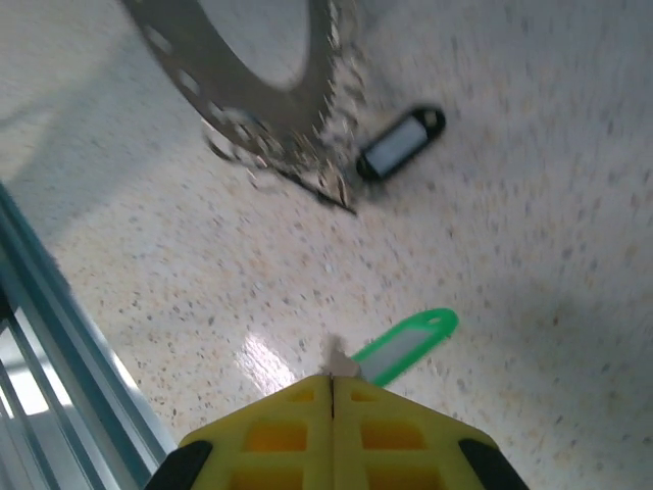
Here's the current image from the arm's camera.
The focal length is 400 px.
Forward gap along the approach axis between gripper tips and the green-tagged key @ (406, 342), in millimetres? Leave out the unit.
19

how to center the jaws on the green-tagged key @ (406, 342)? left or right, up or down, how much
Use millimetres.
right 20 and up 0

